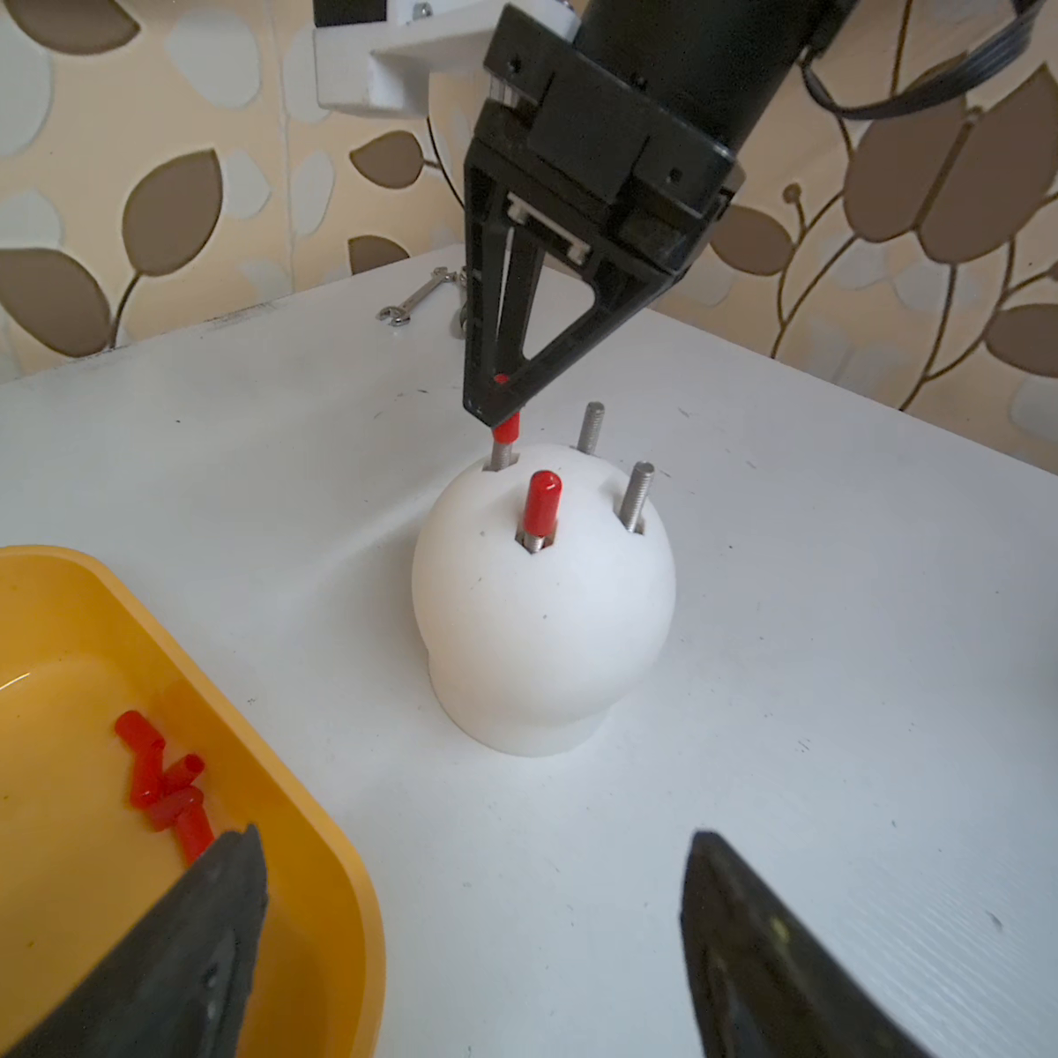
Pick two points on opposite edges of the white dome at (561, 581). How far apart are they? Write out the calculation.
Physical size: about 11.1 cm
Opposite edges: (416, 619), (672, 553)
Size in pixels = sqrt((672 - 416)^2 + (619 - 553)^2) = 264 px
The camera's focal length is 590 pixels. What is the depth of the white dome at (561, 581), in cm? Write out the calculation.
Depth = focal length * physical size / size in pixels = 590 * 11.1 / 264 = 24.8 cm
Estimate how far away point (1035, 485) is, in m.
0.489
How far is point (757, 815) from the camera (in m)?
0.268
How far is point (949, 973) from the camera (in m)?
0.231
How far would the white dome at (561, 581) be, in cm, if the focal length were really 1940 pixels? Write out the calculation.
Depth = focal length * physical size / size in pixels = 1940 * 11.1 / 264 = 81.6 cm
